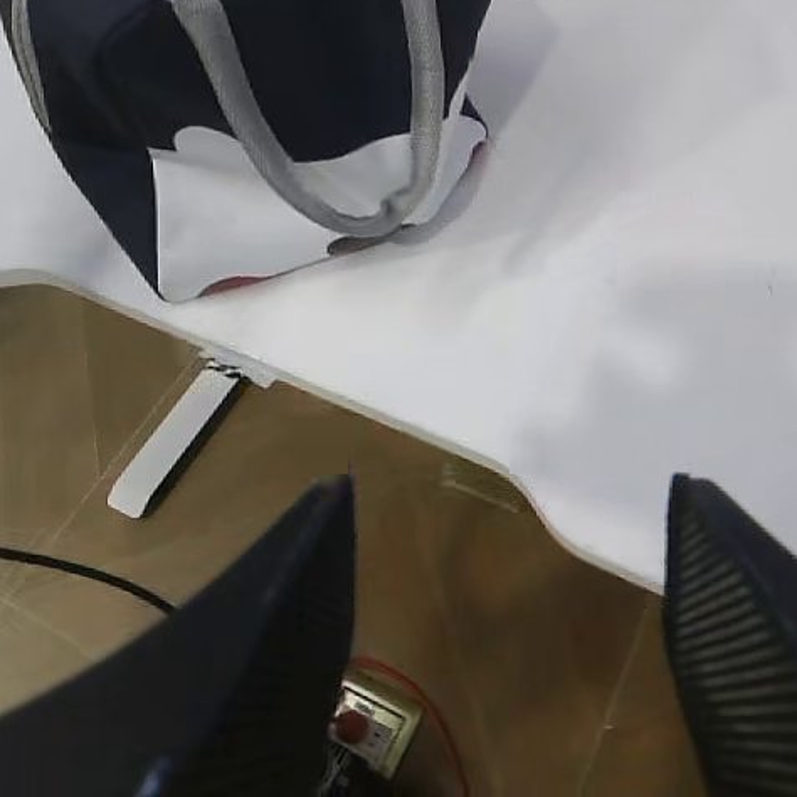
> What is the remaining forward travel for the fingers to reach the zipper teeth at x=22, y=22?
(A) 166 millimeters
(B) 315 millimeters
(B)
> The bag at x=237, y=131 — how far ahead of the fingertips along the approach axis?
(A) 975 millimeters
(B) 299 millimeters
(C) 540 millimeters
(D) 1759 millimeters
(B)
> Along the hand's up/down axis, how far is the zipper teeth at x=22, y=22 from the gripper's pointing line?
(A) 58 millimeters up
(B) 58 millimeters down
(A)
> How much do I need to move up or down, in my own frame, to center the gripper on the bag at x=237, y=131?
11 millimeters up
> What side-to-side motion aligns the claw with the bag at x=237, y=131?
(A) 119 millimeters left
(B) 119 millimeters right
(A)
